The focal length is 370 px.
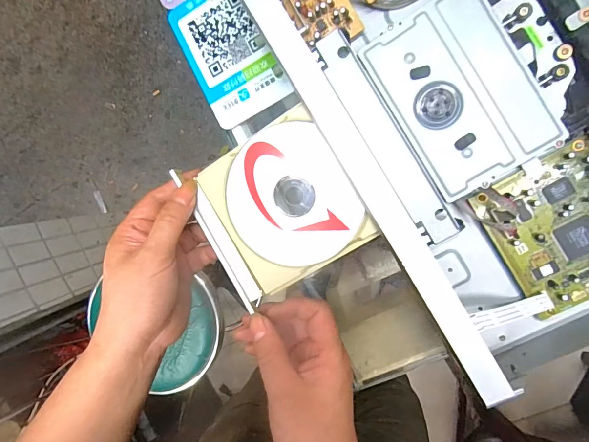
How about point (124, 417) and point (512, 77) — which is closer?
point (512, 77)

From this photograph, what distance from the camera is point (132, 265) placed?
0.922ft

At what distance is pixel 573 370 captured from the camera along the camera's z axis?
1.26 metres

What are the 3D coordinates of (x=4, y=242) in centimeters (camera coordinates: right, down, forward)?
(-64.5, 4.8, 81.6)

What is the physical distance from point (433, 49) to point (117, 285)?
0.29 meters

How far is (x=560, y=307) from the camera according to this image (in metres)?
0.30

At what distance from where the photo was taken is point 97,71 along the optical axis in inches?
59.15

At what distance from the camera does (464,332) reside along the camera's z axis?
0.885 ft

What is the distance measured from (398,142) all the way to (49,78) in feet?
5.89

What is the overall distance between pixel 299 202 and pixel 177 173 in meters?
0.11

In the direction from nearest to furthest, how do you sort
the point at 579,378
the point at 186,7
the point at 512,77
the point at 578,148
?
the point at 512,77, the point at 578,148, the point at 186,7, the point at 579,378

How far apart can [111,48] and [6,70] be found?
0.54 metres

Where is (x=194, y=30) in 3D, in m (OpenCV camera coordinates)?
(-0.097, -0.185, 0.355)

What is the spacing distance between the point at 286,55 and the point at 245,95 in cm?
8.8

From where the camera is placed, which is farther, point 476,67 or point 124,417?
point 124,417

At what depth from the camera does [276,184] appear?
0.993ft

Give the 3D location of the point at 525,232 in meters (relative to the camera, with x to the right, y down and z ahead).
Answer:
(0.192, 0.010, 0.304)

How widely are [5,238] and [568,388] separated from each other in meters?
1.72

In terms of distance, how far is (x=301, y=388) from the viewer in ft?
0.90

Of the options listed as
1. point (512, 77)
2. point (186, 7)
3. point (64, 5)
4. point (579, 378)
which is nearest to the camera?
point (512, 77)

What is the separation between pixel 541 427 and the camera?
1.25 metres

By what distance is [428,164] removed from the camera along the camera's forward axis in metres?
0.27

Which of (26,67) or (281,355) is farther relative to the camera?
(26,67)
